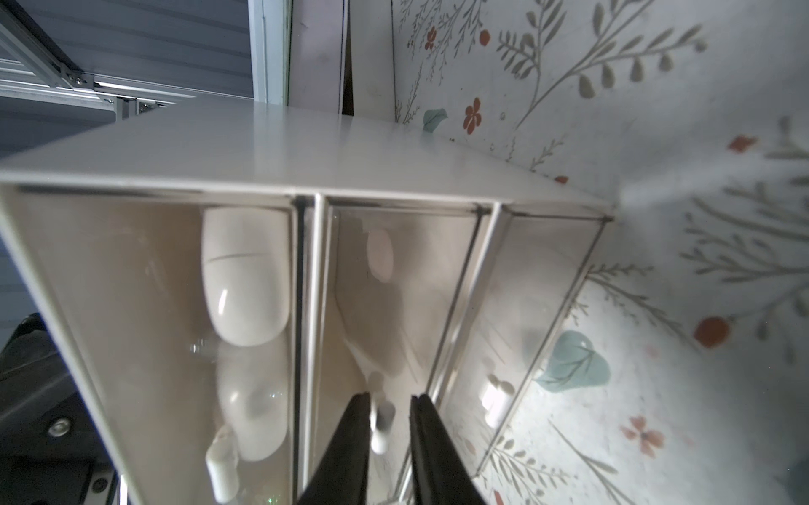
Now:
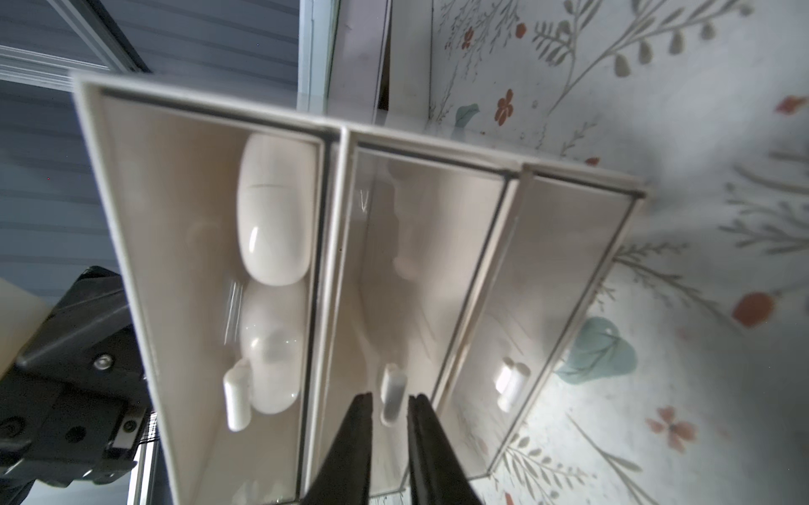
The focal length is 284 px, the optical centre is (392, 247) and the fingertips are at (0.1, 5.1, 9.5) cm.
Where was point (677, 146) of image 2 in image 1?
[641, 172]
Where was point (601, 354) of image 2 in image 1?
[577, 365]
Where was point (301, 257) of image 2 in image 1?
[279, 315]
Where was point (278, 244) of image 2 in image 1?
[253, 309]
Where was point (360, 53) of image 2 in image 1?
[320, 53]
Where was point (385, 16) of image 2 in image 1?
[343, 12]
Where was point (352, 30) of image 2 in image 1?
[308, 28]
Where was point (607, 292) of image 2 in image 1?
[581, 308]
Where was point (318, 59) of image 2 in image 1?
[274, 59]
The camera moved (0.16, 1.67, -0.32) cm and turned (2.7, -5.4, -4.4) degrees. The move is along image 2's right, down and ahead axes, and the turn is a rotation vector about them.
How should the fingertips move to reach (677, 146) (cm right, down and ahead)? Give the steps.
Match in image 1: (641, 172)
Lens distortion: small
Corrected for the turn = (641, 172) rotated by (-2.7, 5.4, 4.4) degrees = (695, 202)
Shift in y = 202 - 146 = 56 px
Pixels from centre = 202 - 247 = -45 px
Depth = (focal length · move down - pixels from centre · move ahead) / shift = (284 · 1.67 - (-45) · (-0.32)) / 56 = (474.28 - 14.4) / 56 = 459.88 / 56 = 8.2 cm
Right of the camera ≈ 8.3 cm
Down from the camera ≈ -2.7 cm
From the fingertips = (right, down, depth) - fingertips = (8.3, -2.7, 8.2) - (0.1, 5.1, 9.5) = (8.2, -7.8, -1.3) cm
Would the fingertips close on that exact spot? no
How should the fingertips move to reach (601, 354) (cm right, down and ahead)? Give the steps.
Match in image 1: (577, 365)
Lens distortion: small
Corrected for the turn = (577, 365) rotated by (-2.7, 5.4, 4.4) degrees = (611, 406)
Shift in y = 406 - 354 = 52 px
Pixels from centre = 406 - 247 = 159 px
Depth = (focal length · move down - pixels from centre · move ahead) / shift = (284 · 1.67 - 159 · (-0.32)) / 52 = (474.28 - (-50.88)) / 52 = 525.16 / 52 = 10.1 cm
Right of the camera ≈ 7.5 cm
Down from the camera ≈ 3.6 cm
From the fingertips = (right, down, depth) - fingertips = (7.5, 3.6, 10.1) - (0.1, 5.1, 9.5) = (7.4, -1.5, 0.6) cm
Would the fingertips close on that exact spot? no
